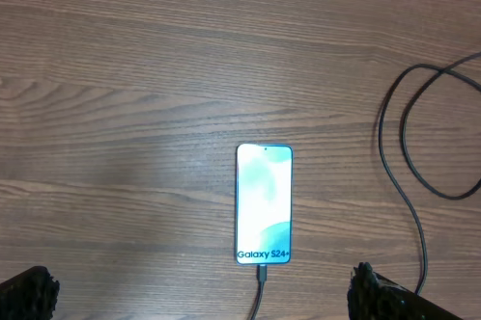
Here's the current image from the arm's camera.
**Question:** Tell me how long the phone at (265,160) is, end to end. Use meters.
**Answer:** 0.157m

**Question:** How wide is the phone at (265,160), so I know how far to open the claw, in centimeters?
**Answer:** 7.5cm

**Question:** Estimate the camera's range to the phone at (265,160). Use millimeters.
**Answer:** 415mm

